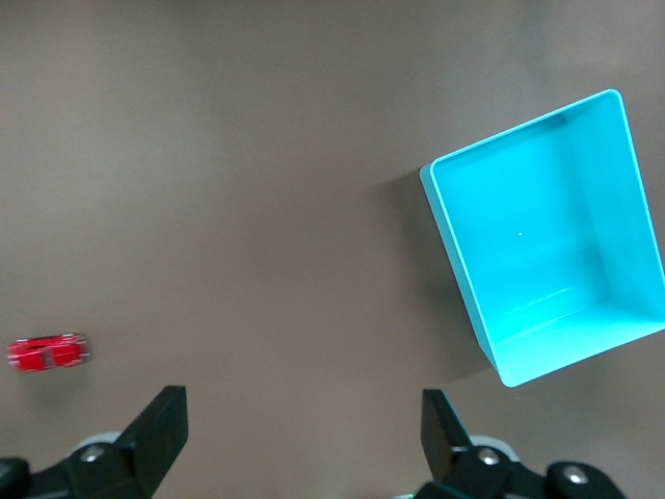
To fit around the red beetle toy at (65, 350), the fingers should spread 4 centimeters.
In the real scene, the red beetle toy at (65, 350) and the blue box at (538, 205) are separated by 61 centimeters, point to point.
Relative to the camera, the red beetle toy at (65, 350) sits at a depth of 47 centimeters.
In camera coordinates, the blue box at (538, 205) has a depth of 51 centimeters.
